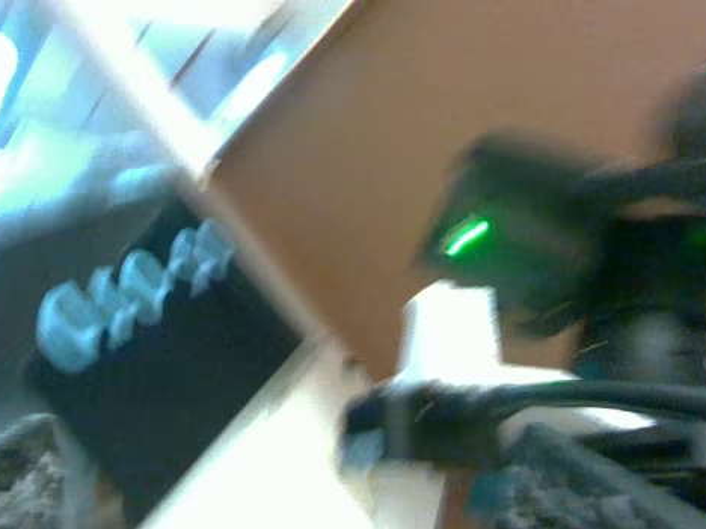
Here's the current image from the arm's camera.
> Along the approach vector, what's the offset from the TCP to the green light located at x=469, y=232?
About 0.113 meters.
> Is the green light located at x=469, y=232 leftward or rightward of the gripper?
Right.
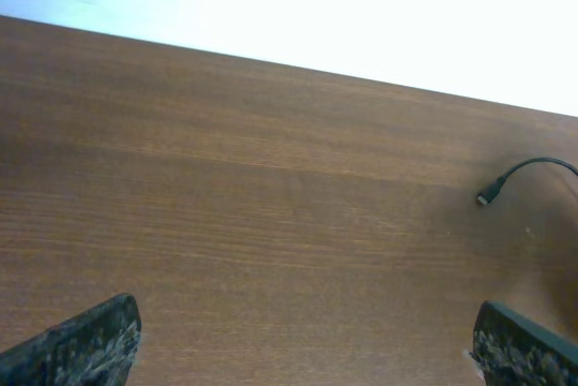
> Along the approach vector, what's the offset from the TCP to the plug located at x=488, y=193?
About 0.311 meters.
> Is the plug located at x=488, y=193 leftward or rightward of the gripper?
Right.
